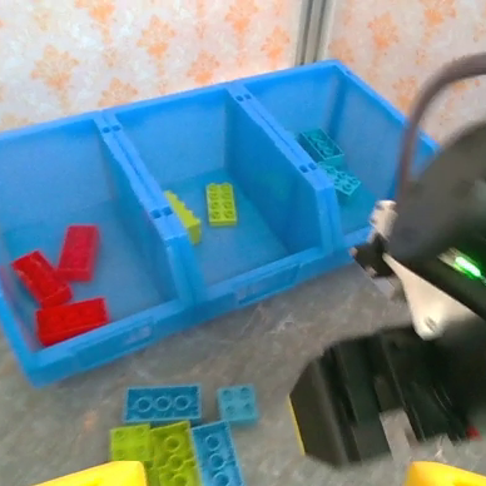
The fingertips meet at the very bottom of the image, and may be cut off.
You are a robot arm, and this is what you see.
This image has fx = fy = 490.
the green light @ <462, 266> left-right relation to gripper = Right
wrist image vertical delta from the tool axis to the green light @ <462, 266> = Up: 1.1 cm
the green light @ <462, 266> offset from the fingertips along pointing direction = 8.5 cm
